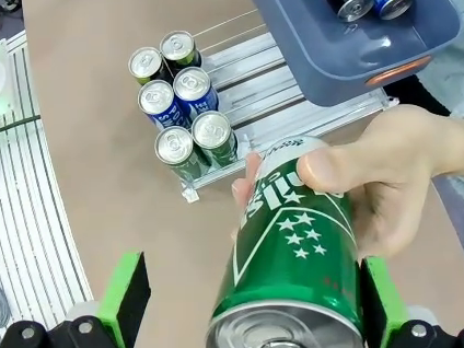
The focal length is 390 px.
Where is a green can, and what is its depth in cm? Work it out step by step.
Location: (174, 149)
Endpoints: (164, 164), (193, 146)
Apparent size = √((193 - 164)² + (164 - 146)²) = 34 px
Physical size ≈ 4.4 cm
Depth = focal length × physical size / apparent size = 390 × 4.4 / 34 = 50.5 cm
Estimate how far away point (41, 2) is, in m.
0.77
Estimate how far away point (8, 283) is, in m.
0.75
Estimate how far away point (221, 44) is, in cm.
70.3
